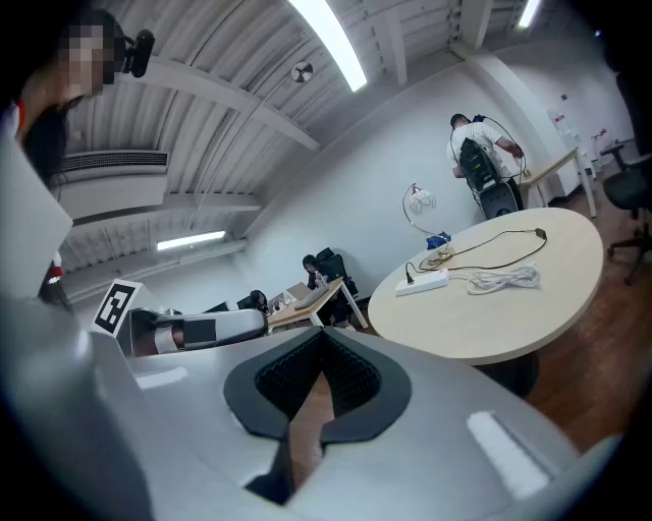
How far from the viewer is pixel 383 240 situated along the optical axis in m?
2.014

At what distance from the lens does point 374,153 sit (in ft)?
5.726

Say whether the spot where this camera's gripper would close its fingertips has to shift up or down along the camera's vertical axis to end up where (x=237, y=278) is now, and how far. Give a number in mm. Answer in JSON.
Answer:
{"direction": "down", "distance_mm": 463}

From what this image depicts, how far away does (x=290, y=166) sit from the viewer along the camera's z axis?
2.264 metres

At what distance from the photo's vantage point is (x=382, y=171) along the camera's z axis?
1773 mm

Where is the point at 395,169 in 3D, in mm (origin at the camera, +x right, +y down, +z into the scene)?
(869, -1103, 1694)

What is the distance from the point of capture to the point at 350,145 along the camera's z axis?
1835 millimetres

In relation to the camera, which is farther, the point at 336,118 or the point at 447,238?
the point at 336,118

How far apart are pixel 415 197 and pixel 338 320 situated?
1.467 m

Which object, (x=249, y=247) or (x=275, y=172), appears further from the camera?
(x=249, y=247)

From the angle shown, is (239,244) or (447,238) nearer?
(447,238)

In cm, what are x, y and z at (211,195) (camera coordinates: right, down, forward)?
(-172.5, -91.4, 190.2)

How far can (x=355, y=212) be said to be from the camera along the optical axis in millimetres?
2084

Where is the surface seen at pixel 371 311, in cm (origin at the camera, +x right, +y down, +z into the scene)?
(18.1, 22.4, 59.3)

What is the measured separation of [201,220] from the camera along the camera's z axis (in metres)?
2.278

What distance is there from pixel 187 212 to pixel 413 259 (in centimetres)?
258.8

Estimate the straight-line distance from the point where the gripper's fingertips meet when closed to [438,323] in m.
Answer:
0.382

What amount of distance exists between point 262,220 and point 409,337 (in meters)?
3.052

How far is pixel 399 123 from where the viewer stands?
1482 millimetres

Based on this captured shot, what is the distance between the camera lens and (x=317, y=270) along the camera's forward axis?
1950mm

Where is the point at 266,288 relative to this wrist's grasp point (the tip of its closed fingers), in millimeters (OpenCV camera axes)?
(-1317, 644, 3111)

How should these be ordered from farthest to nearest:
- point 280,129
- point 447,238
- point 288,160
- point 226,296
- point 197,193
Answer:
1. point 226,296
2. point 288,160
3. point 197,193
4. point 280,129
5. point 447,238

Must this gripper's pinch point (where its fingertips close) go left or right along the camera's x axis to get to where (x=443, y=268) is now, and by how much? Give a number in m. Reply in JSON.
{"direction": "right", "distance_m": 0.493}

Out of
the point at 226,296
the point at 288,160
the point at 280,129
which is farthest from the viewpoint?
the point at 226,296

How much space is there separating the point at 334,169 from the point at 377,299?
199.4 centimetres

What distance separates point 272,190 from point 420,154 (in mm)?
2340

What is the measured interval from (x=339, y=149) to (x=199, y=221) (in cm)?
263.8
